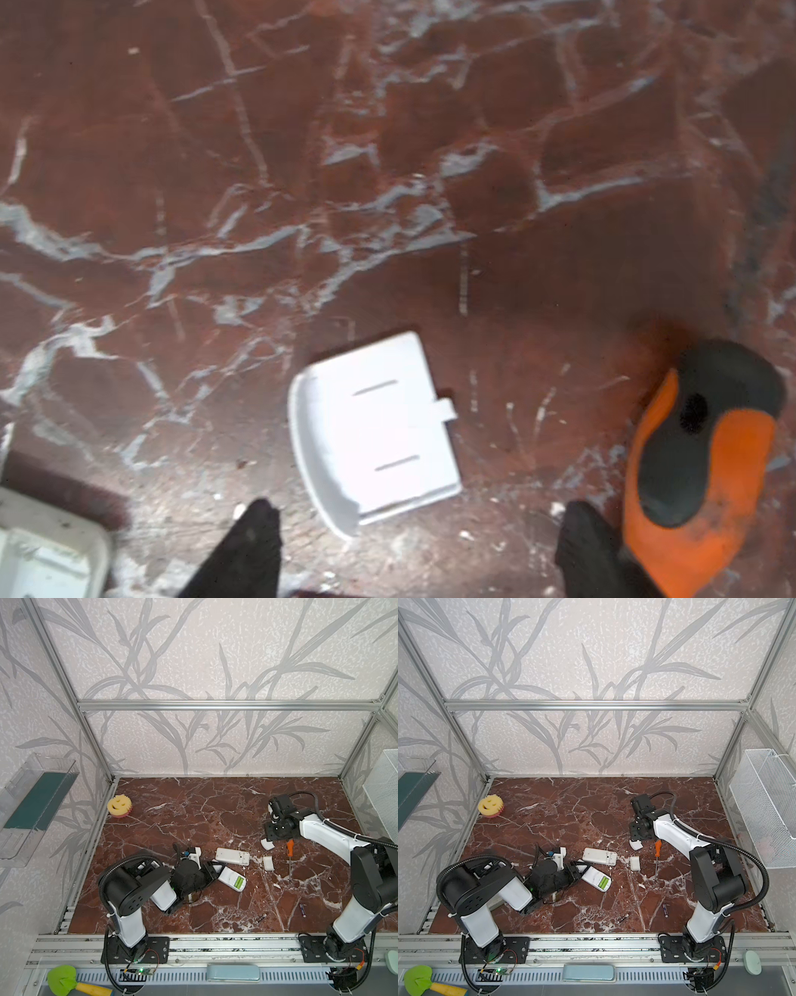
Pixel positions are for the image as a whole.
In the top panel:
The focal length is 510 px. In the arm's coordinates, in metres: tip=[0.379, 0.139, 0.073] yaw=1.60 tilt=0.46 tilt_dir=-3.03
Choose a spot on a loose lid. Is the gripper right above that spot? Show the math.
Loose lid: at (373, 428)
Spot straight below the gripper: (415, 403)
Error right in the picture ~ -0.013 m
Error up in the picture ~ -0.007 m
Picture right, in the arm's axes = (cos(yaw), sin(yaw)) = (cos(1.60), sin(1.60)) = (-0.029, 1.000)
Picture up, in the arm's axes = (-sin(yaw), cos(yaw)) = (-1.000, -0.029)
Move = error right * picture right + error up * picture up = -0.013 * (-0.029, 1.000) + (-0.007) * (-1.000, -0.029) = (0.007, -0.013) m
New position = tip + move = (0.379, 0.139) + (0.007, -0.013) = (0.386, 0.126) m
Distance to move = sqrt(0.007**2 + (-0.013)**2) = 0.015 m
Lined up (within 0.02 m)? 0.015 < 0.02, so yes
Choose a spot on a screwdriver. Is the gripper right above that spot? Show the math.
Screwdriver: at (703, 451)
Spot straight below the gripper: (415, 403)
Error right in the picture ~ 0.076 m
Error up in the picture ~ -0.004 m
Picture right, in the arm's axes = (cos(yaw), sin(yaw)) = (cos(1.60), sin(1.60)) = (-0.029, 1.000)
Picture up, in the arm's axes = (-sin(yaw), cos(yaw)) = (-1.000, -0.029)
Move = error right * picture right + error up * picture up = 0.076 * (-0.029, 1.000) + (-0.004) * (-1.000, -0.029) = (0.002, 0.076) m
New position = tip + move = (0.379, 0.139) + (0.002, 0.076) = (0.381, 0.215) m
Distance to move = sqrt(0.002**2 + 0.076**2) = 0.076 m
Lined up (within 0.02 m)? 0.076 >= 0.02, so no
